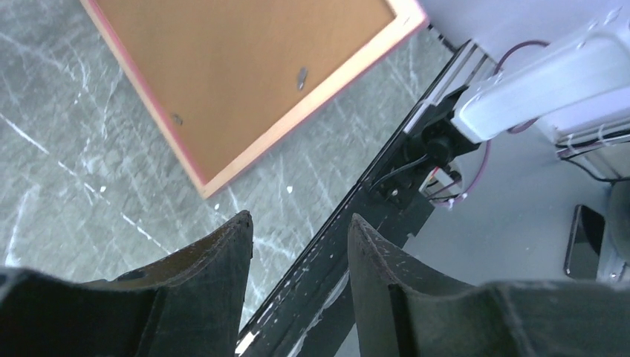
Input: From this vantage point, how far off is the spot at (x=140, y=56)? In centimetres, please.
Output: 42.8 centimetres.
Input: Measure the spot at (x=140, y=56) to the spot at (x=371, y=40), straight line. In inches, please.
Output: 12.9 inches.
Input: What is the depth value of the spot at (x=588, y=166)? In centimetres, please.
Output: 67.6 centimetres.
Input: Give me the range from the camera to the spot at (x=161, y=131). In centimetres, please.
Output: 43.3 centimetres.
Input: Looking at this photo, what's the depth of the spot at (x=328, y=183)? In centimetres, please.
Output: 49.8 centimetres.
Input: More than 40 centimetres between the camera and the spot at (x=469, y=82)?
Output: Yes.
